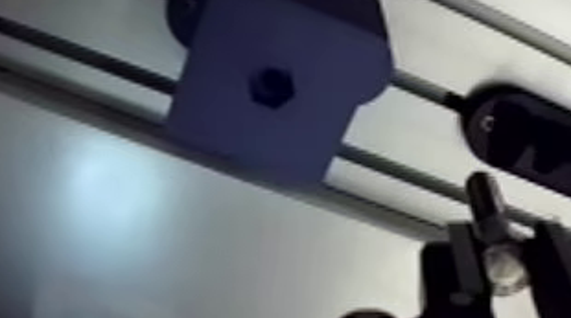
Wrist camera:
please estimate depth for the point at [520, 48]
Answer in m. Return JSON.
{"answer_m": 0.351}
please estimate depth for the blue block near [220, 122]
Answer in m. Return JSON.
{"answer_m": 0.303}
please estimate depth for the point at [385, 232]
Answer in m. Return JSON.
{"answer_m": 0.398}
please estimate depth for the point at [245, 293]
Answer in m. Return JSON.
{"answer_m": 0.422}
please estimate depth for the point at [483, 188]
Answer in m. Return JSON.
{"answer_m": 0.191}
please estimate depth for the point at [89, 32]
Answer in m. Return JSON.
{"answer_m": 0.359}
